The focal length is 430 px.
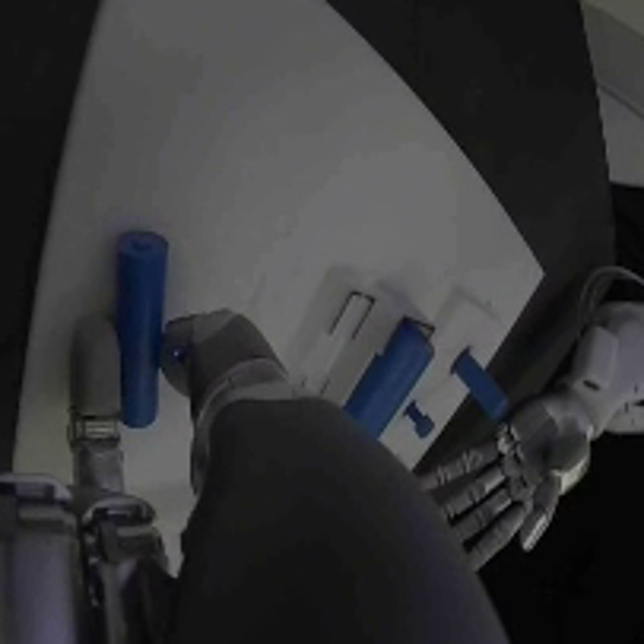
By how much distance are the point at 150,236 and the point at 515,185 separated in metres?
0.24

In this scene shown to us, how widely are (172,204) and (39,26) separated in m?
0.05

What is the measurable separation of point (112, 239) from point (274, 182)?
54mm

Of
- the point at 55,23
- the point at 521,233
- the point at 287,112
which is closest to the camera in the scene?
the point at 55,23

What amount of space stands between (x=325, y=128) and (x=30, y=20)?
0.09m

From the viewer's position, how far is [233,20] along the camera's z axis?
10.4 centimetres

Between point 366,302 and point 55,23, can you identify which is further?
point 366,302

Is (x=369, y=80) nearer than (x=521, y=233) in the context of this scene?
Yes

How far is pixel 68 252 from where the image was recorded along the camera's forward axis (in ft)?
0.33

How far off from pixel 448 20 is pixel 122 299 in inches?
5.82

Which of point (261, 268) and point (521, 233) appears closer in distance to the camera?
point (261, 268)

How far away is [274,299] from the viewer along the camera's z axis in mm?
165

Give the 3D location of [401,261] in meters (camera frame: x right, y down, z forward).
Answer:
(0.039, -0.024, 0.215)

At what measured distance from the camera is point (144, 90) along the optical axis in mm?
97

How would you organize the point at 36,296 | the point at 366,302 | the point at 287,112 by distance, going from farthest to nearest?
the point at 366,302, the point at 287,112, the point at 36,296

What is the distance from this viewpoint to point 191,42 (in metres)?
0.10

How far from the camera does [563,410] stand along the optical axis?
0.43 meters

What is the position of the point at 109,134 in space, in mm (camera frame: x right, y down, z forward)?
(-49, -40, 96)

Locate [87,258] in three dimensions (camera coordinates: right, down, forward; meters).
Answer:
(-0.062, -0.016, 0.105)

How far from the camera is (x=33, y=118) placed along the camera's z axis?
84 millimetres

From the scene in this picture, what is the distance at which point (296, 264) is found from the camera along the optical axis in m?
0.17

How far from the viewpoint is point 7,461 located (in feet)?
0.39

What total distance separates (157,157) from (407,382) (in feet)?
0.47
